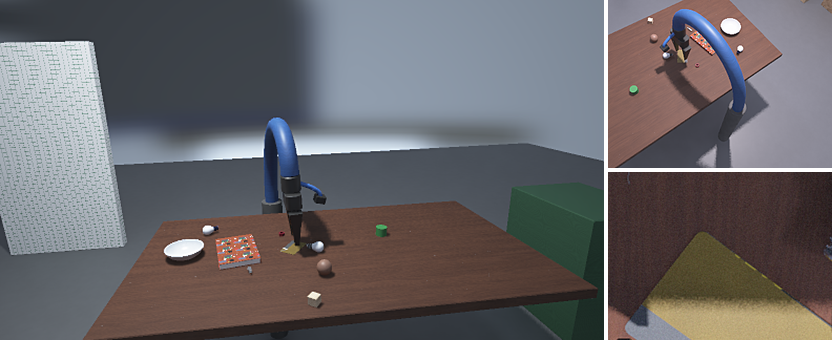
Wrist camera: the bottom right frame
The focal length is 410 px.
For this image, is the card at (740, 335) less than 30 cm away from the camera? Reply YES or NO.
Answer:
YES.
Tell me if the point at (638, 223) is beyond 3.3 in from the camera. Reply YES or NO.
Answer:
YES.
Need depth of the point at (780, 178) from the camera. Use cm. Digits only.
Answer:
14.4
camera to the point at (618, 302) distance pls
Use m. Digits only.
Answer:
0.165
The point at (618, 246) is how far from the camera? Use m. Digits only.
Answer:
0.157
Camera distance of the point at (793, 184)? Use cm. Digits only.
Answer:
14.5
